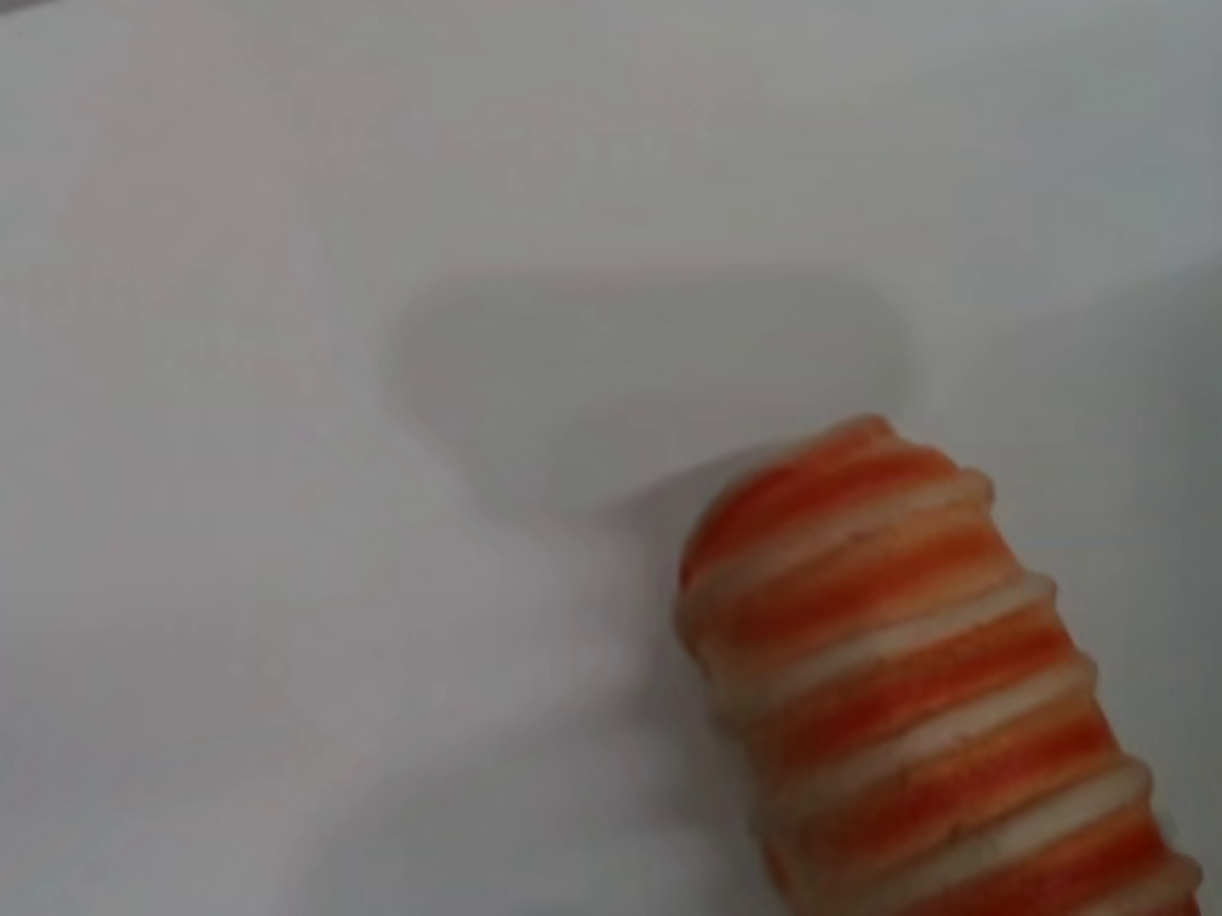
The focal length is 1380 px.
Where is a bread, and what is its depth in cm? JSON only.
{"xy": [930, 690], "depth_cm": 21.4}
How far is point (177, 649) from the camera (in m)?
0.261
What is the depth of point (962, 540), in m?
0.228
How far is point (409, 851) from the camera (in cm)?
24.7
